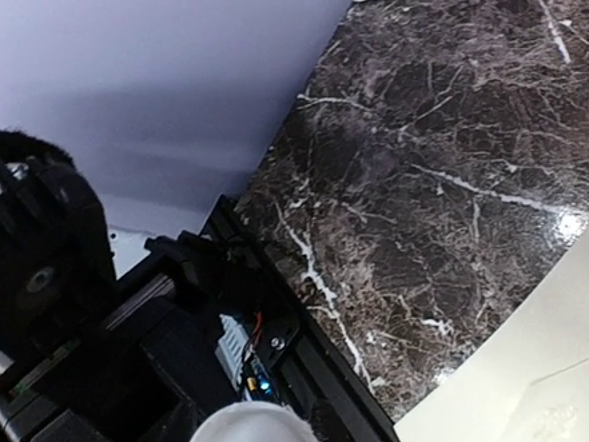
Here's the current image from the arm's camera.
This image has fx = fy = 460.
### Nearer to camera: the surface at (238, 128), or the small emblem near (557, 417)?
the small emblem near (557, 417)

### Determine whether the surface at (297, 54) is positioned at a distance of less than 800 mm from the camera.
yes

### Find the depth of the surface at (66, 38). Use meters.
0.500 m

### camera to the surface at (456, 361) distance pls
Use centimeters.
32.2 cm

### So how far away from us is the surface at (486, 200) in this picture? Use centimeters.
34.7 cm

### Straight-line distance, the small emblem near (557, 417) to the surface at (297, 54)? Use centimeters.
56.7 cm

